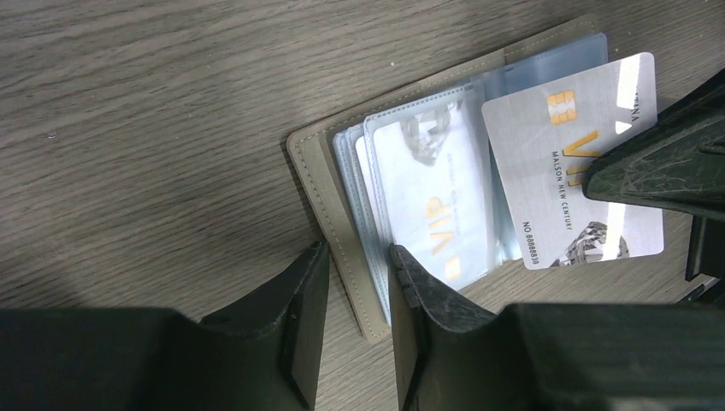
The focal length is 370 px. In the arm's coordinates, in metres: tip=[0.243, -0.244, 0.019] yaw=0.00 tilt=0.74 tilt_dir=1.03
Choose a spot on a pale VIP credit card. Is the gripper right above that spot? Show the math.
Pale VIP credit card: at (557, 123)
Where the gripper would land: (349, 247)
Error right in the picture ≈ 0.073 m
Error up in the picture ≈ 0.050 m
Picture right, in the arm's axes = (cos(yaw), sin(yaw)) = (cos(0.00), sin(0.00)) = (1.000, 0.000)
Picture up, in the arm's axes = (-sin(yaw), cos(yaw)) = (0.000, 1.000)
Move = error right × picture right + error up × picture up = 0.073 × (1.000, 0.000) + 0.050 × (0.000, 1.000) = (0.073, 0.050) m
New position = tip + move = (0.243, -0.244) + (0.073, 0.050) = (0.316, -0.194) m
Distance to move = √(0.073² + 0.050²) = 0.088 m
Lined up (within 0.02 m)? 0.088 ≥ 0.02, so no
